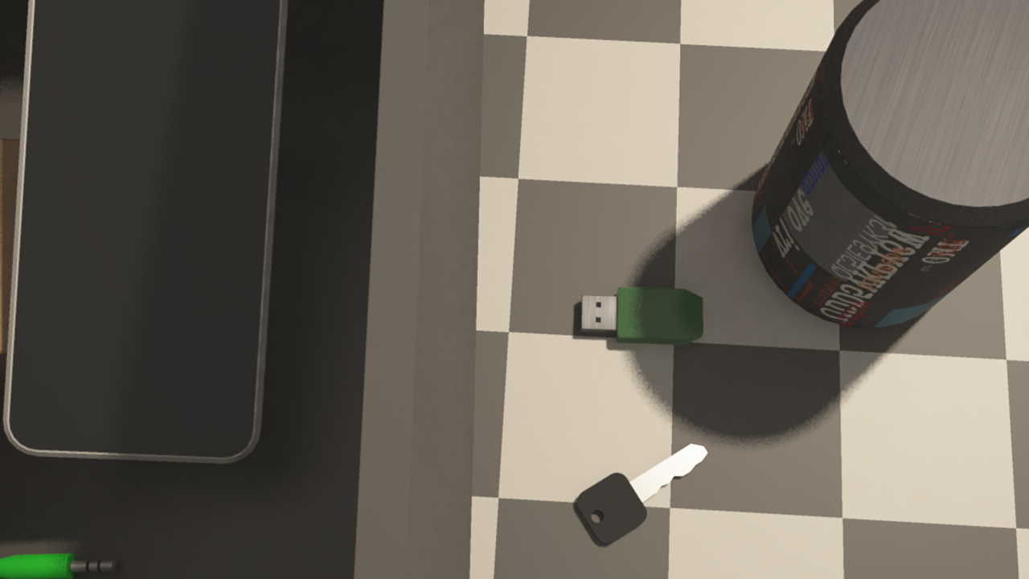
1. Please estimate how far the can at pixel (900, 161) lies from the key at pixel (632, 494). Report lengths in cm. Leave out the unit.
14.3
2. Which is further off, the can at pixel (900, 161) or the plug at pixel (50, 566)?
plug
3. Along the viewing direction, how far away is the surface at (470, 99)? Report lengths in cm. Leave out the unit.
35.0
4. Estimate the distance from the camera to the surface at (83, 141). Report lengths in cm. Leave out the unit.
34.4
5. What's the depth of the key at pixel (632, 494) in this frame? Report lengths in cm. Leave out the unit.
39.3
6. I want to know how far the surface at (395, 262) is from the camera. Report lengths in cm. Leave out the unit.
18.8
